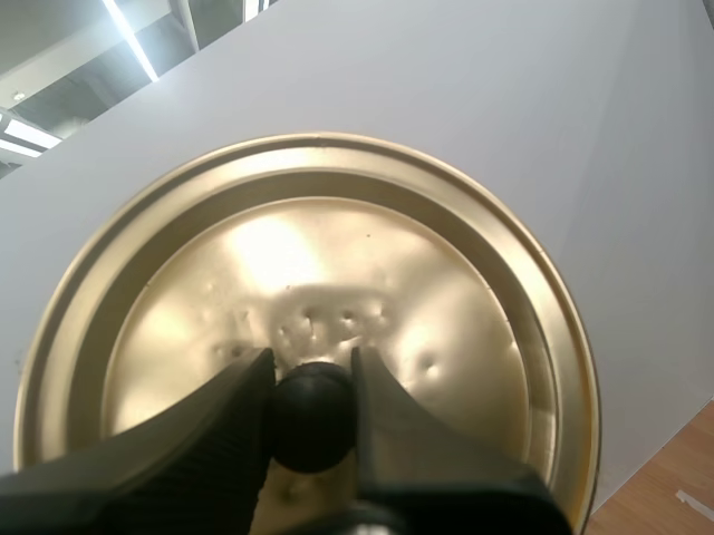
Please report the distance between the lens and the spot at pixel <356, 40>. In inches, please.
~17.3 inches

Measure how far the spot at pixel <356, 40> and the spot at pixel <295, 68> are from each other. In inches, please.
~2.8 inches

the spot at pixel <609, 332> further than 13 inches from cam
Yes

